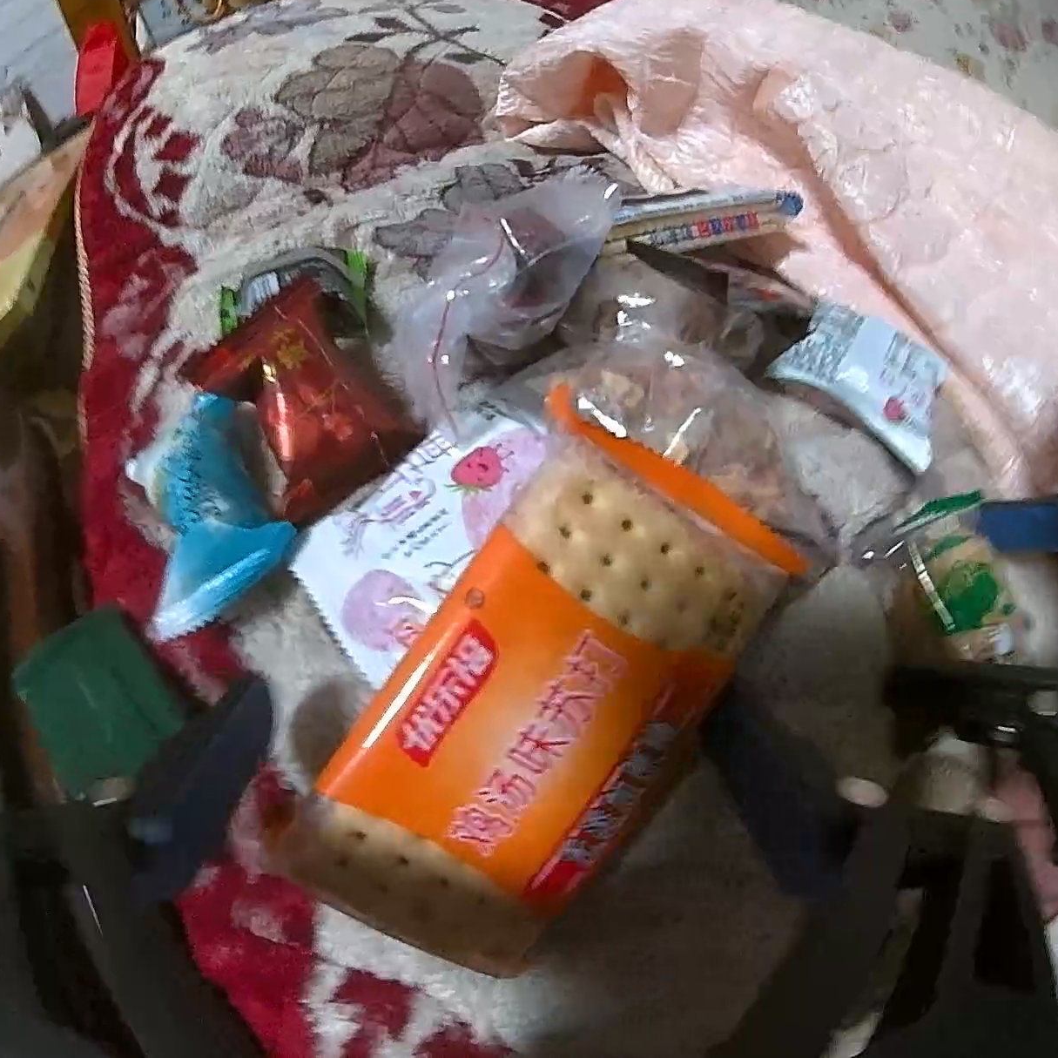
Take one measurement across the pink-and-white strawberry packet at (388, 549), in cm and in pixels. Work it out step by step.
Physical size ~ 7.1 cm
Endpoints: (328, 631), (489, 412)
Size in pixels = sqrt((489 - 328)**2 + (631 - 412)**2) = 272 px
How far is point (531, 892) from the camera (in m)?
0.087
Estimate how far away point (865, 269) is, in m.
0.176
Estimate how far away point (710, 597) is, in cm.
9.7
